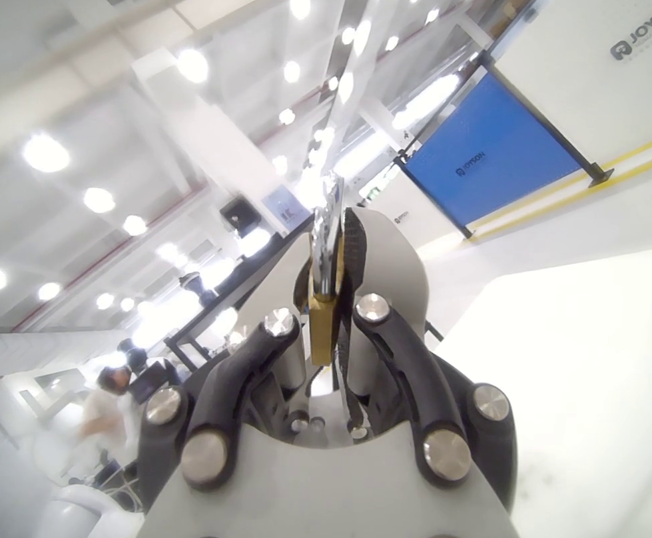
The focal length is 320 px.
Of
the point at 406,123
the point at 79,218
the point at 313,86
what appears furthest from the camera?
the point at 406,123

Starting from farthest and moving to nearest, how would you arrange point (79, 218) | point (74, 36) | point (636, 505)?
point (79, 218)
point (74, 36)
point (636, 505)

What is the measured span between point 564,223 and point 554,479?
86.47 inches

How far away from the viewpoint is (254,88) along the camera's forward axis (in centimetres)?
337.7

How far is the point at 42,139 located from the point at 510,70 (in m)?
3.230

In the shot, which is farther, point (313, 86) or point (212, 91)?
point (313, 86)

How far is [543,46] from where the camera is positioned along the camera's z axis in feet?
5.373

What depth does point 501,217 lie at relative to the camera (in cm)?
284.8

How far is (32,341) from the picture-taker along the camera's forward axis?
389.1cm

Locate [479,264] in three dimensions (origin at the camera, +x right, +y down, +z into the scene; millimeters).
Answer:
(1288, -40, 2630)

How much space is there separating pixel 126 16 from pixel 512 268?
9.844 feet

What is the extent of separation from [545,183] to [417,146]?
115.5 cm

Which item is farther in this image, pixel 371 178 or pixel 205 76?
pixel 371 178

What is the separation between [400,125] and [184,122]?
3.881 m

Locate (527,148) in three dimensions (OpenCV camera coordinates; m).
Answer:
(1.477, -0.876, 2.191)

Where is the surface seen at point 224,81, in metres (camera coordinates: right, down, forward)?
(-1.004, -1.834, 2.995)

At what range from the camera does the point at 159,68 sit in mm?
1936

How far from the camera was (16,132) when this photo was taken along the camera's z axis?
1675 millimetres

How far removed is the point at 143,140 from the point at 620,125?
12.373 ft

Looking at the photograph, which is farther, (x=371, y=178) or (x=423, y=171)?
(x=371, y=178)

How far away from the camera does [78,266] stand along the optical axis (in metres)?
3.869

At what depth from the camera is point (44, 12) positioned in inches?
66.97

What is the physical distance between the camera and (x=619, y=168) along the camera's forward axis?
180.7cm
